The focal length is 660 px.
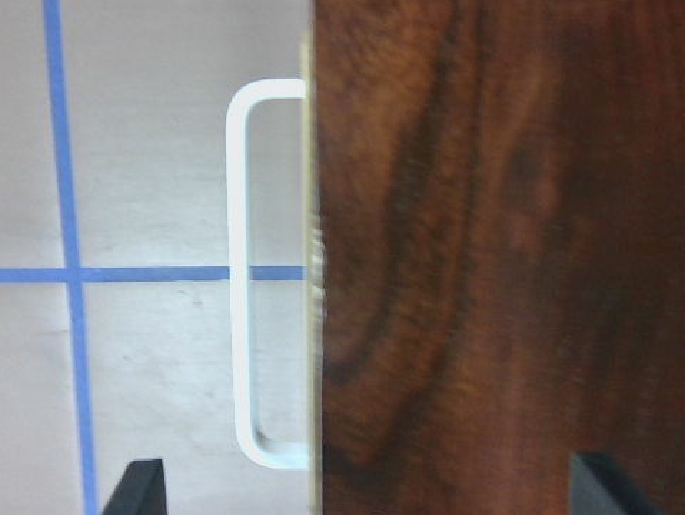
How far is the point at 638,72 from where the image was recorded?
22.5 centimetres

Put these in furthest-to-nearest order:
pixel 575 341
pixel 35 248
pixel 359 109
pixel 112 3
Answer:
pixel 35 248 > pixel 112 3 > pixel 575 341 > pixel 359 109

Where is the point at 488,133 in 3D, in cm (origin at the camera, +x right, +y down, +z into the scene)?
(4.9, -4.2, 22.6)

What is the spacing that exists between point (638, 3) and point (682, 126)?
0.145 feet

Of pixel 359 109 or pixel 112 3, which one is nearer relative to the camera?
pixel 359 109

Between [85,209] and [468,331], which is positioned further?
[85,209]

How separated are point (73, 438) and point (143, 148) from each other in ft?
0.693

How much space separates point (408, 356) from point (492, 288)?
3.9cm

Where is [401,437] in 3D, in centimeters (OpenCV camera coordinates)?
(2.1, 6.6, 24.7)

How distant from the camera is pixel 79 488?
1.549 feet

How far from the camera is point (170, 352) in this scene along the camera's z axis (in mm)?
455

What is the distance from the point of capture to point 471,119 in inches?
8.84

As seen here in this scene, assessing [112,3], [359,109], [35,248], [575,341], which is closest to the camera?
[359,109]

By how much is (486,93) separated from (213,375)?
0.307m

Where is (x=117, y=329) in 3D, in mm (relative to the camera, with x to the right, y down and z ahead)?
(-154, 49, 449)

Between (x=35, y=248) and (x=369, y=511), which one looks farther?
(x=35, y=248)

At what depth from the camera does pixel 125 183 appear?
0.429 m

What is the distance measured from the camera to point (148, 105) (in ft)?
1.377

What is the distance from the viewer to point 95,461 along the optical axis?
469mm

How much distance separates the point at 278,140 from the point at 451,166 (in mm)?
221

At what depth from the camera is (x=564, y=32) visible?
0.220 m

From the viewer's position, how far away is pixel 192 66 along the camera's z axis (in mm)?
417

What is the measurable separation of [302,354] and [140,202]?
0.150m
